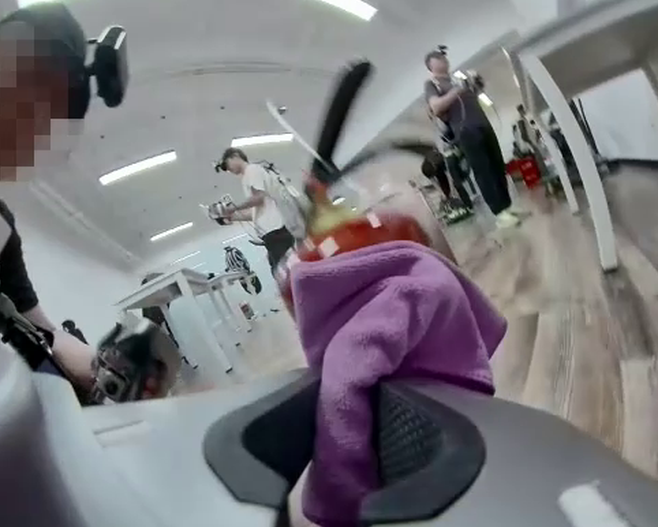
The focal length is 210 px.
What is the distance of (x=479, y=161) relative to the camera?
4.417 ft

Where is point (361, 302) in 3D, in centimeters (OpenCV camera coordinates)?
(1.6, 1.9, 10.1)

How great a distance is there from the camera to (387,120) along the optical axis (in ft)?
10.190

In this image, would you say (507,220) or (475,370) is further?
(507,220)

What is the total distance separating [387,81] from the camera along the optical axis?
2.745 meters

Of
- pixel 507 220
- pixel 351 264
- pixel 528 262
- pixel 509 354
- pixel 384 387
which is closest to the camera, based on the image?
pixel 384 387

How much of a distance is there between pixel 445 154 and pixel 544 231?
1180mm

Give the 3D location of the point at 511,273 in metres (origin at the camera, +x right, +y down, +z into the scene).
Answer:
(0.762, 0.038, 0.681)

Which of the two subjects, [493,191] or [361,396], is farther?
[493,191]

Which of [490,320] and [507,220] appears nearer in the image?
[490,320]

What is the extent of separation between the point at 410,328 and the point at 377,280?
0.029 meters

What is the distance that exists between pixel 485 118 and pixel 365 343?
213.6 centimetres

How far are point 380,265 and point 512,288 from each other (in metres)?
0.809

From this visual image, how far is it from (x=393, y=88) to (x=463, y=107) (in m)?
2.167

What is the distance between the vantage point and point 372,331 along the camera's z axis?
0.087 meters

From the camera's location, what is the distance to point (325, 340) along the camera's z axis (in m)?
0.103

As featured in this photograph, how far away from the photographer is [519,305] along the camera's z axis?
1.602ft

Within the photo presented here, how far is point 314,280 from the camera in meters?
0.104

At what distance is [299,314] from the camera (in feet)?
0.351

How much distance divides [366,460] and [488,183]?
6.488 feet

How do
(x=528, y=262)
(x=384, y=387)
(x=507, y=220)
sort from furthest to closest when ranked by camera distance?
(x=507, y=220)
(x=528, y=262)
(x=384, y=387)

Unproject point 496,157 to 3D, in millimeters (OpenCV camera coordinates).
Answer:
(1342, -891, 1280)

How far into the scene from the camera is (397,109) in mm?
2866
